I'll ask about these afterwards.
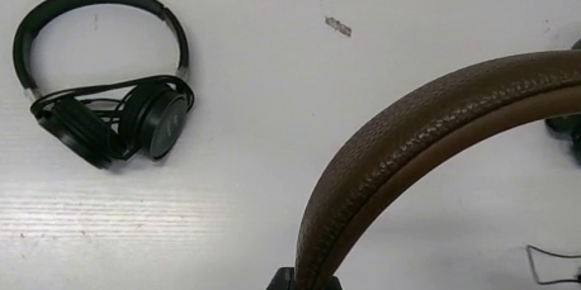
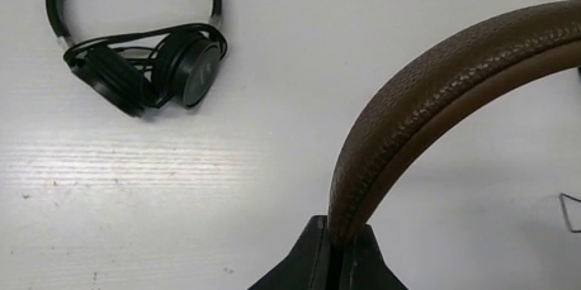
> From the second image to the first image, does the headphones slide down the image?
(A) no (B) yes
(B)
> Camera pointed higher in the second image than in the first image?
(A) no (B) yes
(A)
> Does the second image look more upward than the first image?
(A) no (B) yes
(A)
